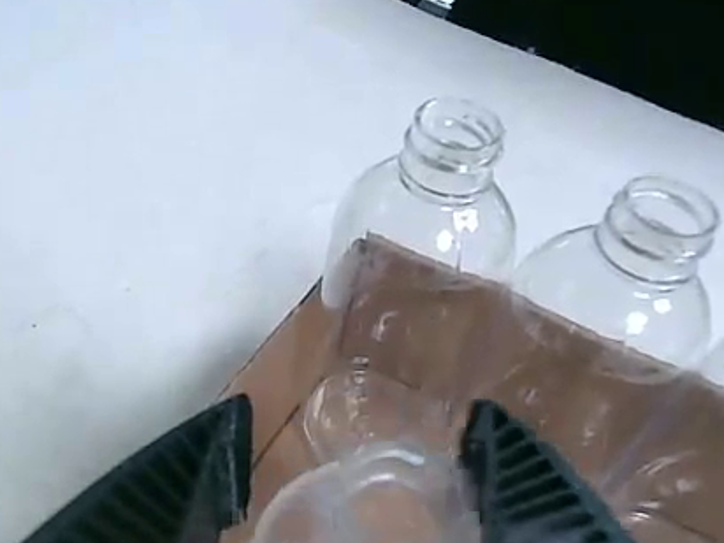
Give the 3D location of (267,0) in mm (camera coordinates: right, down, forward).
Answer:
(-52, -148, 440)

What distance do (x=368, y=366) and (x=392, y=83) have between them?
7.72 inches

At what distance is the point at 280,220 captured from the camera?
0.31m

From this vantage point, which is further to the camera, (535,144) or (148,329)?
(535,144)

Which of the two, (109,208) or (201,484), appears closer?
(201,484)

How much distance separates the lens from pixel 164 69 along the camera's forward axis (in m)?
0.38

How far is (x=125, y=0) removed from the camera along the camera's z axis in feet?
1.36

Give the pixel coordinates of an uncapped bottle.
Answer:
[361,533]

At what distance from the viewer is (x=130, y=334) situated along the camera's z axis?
0.26m

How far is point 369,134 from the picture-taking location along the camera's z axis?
36.7cm

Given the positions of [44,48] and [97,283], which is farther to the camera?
[44,48]

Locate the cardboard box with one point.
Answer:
(563, 392)

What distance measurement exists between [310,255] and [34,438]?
122 mm

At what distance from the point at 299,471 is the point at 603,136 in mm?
251

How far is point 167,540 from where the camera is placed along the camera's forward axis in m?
0.10

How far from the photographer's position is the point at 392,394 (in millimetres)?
247

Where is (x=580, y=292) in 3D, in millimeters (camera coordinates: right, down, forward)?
(46, 5, 173)

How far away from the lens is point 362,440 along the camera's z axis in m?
0.24

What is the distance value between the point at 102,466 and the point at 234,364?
0.06 metres
